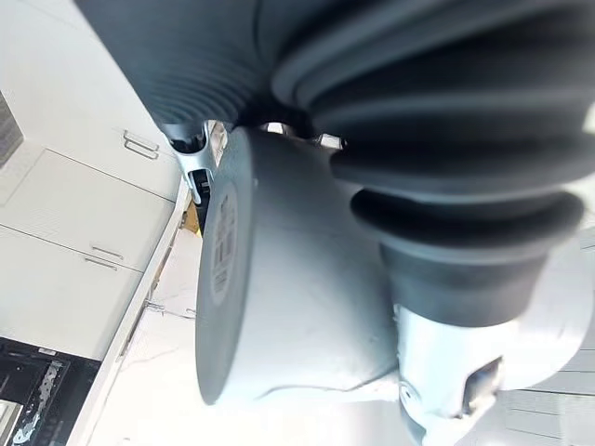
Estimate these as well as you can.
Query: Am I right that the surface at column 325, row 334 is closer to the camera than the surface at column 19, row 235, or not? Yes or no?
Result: yes
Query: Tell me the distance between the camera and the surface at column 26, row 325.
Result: 108 centimetres
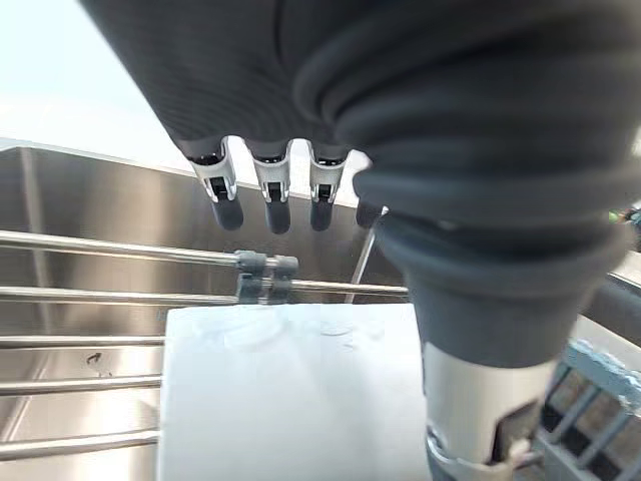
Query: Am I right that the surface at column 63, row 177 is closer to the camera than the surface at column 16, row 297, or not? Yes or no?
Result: no
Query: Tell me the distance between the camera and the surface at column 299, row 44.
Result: 5 centimetres
